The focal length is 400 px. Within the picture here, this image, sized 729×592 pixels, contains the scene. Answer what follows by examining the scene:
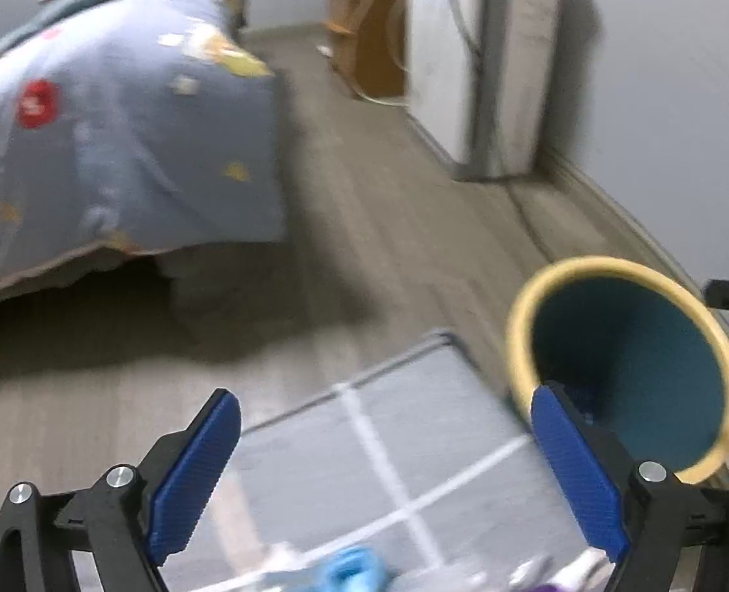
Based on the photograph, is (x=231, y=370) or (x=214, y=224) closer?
(x=214, y=224)

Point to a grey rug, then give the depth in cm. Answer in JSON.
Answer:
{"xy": [388, 427], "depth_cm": 30.9}

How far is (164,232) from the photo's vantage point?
507 millimetres

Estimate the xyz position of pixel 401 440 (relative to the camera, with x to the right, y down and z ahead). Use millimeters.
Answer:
(28, 114, 301)

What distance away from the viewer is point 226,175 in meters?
0.504

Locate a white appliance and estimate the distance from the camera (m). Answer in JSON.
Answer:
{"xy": [479, 62], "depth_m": 0.735}

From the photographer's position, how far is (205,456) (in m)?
0.088

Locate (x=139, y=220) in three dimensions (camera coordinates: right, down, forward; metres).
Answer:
(-0.309, -0.100, 0.480)

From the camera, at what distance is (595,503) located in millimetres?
67

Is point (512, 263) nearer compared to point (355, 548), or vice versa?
point (355, 548)

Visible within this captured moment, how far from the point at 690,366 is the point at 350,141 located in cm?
105.8

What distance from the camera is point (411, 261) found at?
2.546ft

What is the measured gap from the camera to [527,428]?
298 millimetres

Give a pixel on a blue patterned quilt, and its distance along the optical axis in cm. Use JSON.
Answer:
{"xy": [62, 147], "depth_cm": 41.8}

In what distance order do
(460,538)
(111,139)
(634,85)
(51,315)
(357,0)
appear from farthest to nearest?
(357,0) > (51,315) > (634,85) > (111,139) > (460,538)

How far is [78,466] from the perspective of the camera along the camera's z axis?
19.35 inches

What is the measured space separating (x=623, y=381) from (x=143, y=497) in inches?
21.61

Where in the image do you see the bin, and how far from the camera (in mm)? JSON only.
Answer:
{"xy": [629, 362], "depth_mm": 427}

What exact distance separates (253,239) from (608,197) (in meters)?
0.775

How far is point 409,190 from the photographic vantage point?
3.107ft

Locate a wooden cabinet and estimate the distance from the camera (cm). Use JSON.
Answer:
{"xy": [368, 36], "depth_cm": 119.9}

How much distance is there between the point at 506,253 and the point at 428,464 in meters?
0.597
